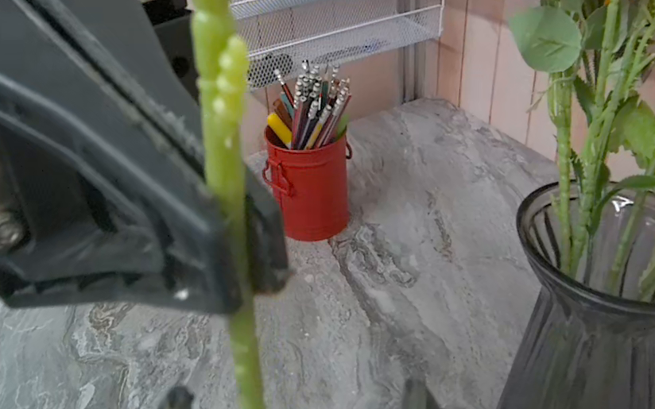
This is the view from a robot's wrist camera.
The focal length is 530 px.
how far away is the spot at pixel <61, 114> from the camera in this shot 81 mm
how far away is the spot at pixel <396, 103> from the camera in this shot 915 mm
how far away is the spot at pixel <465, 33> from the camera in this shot 804 mm
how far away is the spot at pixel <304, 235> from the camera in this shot 644 mm
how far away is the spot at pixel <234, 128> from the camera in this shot 73 mm
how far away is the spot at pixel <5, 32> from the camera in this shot 88 mm
